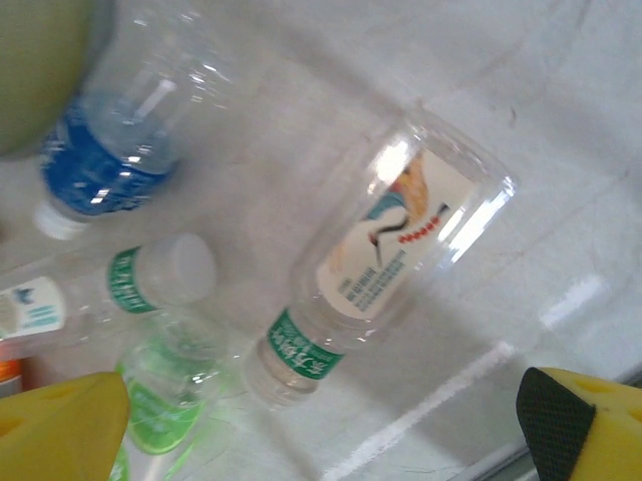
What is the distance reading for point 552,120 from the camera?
194 mm

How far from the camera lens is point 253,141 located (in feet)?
0.79

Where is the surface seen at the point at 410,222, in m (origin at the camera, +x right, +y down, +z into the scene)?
(0.038, -0.008, 0.160)

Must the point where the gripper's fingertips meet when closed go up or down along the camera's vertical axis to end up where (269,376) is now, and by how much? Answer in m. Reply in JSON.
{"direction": "down", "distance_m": 0.034}

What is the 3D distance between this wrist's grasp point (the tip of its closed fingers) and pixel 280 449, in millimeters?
190

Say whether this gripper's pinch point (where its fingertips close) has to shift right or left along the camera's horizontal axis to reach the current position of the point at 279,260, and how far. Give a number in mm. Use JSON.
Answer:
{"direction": "left", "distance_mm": 24}

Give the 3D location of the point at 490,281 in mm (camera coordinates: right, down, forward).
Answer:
(92, 21, 209)

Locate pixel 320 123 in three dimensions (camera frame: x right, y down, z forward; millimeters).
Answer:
(2, -68, 227)

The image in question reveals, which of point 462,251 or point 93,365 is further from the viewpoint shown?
point 93,365

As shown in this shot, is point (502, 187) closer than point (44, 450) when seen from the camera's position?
No

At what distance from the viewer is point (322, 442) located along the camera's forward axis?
244mm

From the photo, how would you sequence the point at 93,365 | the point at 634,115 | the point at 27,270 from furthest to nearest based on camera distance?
the point at 93,365 > the point at 27,270 > the point at 634,115

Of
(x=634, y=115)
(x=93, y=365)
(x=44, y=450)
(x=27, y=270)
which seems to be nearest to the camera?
(x=44, y=450)

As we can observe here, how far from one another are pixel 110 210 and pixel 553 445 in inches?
9.32

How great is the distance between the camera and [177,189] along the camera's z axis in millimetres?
258

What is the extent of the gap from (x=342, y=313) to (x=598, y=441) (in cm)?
11.2

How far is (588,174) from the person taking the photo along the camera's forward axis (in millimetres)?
191

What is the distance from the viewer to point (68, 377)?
301mm

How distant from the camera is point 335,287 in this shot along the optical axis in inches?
6.82

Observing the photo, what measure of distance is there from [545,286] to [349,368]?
0.381ft

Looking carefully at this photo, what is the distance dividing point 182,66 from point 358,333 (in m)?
0.20

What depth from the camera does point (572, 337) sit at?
7.87 inches

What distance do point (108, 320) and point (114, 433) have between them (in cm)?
16.1

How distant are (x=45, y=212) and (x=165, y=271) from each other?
0.309ft

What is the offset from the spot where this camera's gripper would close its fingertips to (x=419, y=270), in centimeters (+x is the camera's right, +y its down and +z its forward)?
(4.1, -2.3, 7.1)

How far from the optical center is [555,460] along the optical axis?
0.263 feet
